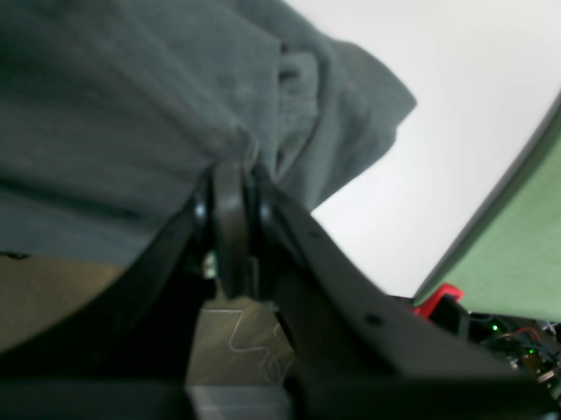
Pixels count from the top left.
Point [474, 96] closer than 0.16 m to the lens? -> no
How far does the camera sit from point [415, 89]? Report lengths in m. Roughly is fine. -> 0.19 m
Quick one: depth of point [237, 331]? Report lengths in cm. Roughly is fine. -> 114 cm
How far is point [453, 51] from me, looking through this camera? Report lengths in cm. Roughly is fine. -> 18 cm
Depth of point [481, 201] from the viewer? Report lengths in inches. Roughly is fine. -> 10 in
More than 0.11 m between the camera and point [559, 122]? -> yes
